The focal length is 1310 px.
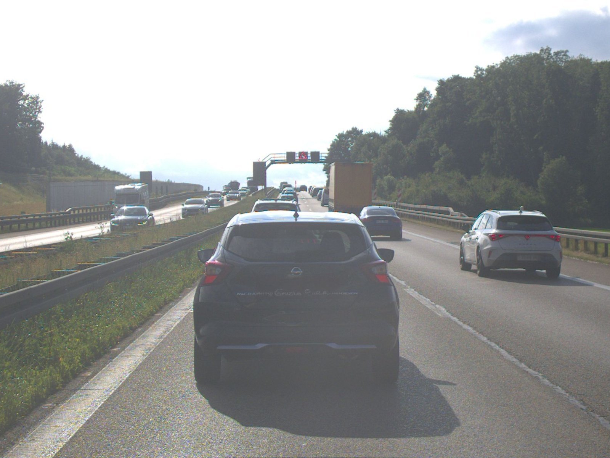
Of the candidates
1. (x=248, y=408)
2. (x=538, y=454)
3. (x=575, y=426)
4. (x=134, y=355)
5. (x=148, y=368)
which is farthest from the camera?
(x=134, y=355)

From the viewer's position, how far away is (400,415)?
9.48m

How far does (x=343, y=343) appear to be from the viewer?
1043cm

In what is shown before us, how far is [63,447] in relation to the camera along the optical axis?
26.9 ft

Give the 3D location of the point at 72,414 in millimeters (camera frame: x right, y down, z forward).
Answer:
(-1695, 1343, 9519)

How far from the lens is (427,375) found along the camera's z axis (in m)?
11.8

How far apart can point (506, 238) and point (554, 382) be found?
16.1 metres

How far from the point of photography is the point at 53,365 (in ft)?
37.3

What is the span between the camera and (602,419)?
9434 millimetres

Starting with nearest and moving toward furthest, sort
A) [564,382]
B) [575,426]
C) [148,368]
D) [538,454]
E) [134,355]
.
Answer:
[538,454], [575,426], [564,382], [148,368], [134,355]

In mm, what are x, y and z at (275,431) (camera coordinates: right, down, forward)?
(-201, 1371, 8898)

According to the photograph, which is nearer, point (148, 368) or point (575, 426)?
point (575, 426)

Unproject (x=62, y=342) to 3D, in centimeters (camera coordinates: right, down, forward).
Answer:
(-217, 101, 1169)

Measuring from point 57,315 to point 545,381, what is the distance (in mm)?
5157

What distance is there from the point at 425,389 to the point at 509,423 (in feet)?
5.86

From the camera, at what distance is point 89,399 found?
10292 mm

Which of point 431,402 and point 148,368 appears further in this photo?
point 148,368

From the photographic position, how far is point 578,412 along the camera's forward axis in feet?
32.0

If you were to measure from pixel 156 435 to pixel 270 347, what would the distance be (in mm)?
1875

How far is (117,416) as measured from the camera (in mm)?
9398

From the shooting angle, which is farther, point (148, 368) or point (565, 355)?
point (565, 355)

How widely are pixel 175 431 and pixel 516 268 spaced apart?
63.8ft

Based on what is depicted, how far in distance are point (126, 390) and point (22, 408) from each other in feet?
5.64
